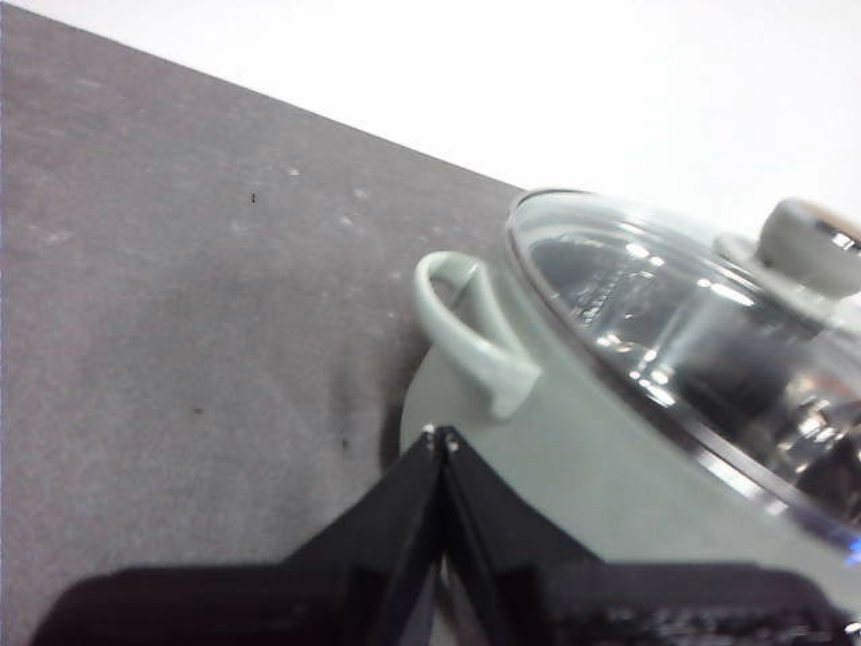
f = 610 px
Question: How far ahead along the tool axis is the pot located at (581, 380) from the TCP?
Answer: Around 0.061 m forward.

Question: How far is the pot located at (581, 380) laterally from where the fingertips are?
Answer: From here, 0.045 m right.

